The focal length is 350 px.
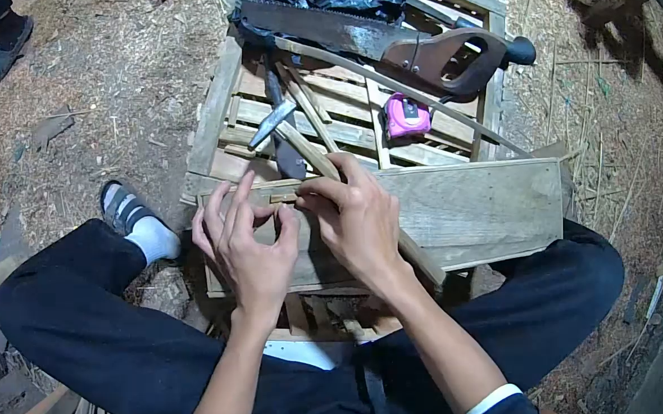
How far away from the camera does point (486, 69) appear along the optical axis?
16.23 inches

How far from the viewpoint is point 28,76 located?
0.69m

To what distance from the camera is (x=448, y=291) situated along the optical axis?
85.6 centimetres

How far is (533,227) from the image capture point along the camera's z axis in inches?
16.79

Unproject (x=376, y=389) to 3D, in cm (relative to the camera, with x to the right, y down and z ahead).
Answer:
(6.7, 24.7, 42.4)

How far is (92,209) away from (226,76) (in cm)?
61.7

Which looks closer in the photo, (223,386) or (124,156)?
(223,386)

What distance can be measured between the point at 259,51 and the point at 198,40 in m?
0.48

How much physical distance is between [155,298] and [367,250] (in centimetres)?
63.5

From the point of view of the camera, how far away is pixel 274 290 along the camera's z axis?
35.1cm

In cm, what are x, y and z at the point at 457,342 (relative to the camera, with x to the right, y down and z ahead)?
(13.4, 14.0, 32.4)

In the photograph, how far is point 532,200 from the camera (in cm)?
42.5

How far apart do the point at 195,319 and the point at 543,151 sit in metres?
0.99

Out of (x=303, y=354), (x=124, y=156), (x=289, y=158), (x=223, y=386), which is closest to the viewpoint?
(x=223, y=386)

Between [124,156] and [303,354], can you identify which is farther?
[124,156]

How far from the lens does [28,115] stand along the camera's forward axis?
27.44 inches

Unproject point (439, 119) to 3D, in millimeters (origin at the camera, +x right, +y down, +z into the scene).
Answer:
(152, -119, 453)

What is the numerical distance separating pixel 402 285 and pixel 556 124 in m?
0.88

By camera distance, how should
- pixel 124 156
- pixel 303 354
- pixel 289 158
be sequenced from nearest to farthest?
pixel 289 158, pixel 303 354, pixel 124 156

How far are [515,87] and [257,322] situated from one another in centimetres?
90.8

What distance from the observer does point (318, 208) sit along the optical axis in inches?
14.86

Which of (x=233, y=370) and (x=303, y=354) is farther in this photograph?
(x=303, y=354)

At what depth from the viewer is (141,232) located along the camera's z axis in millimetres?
648
